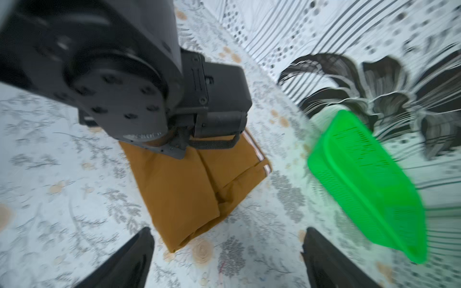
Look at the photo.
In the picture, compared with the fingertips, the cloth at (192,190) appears higher.
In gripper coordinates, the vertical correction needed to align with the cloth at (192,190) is 9.3 centimetres down.
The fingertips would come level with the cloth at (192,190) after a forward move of 14.1 centimetres.
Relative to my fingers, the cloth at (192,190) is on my left.
